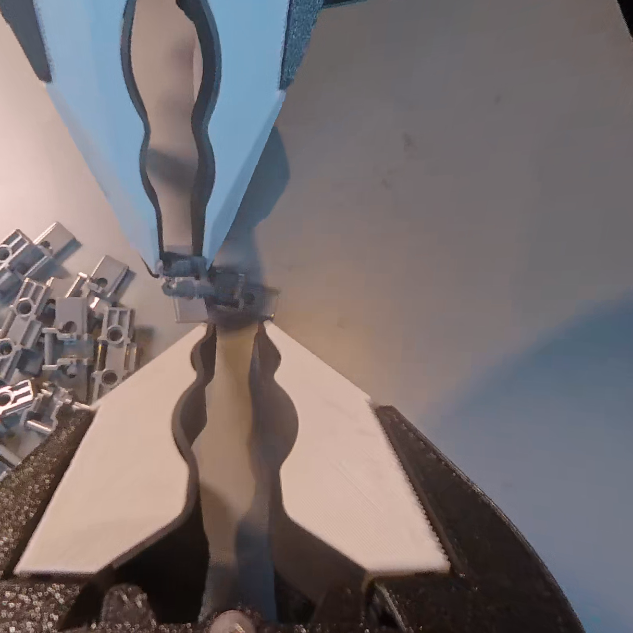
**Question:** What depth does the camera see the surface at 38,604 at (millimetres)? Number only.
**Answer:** 48

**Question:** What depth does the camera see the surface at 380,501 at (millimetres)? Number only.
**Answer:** 74

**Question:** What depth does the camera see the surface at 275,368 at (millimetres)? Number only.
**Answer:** 120

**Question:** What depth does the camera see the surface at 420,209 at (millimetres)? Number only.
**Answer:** 185

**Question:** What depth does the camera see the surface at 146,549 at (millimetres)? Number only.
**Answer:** 58

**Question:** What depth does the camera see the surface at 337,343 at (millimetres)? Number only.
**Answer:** 161

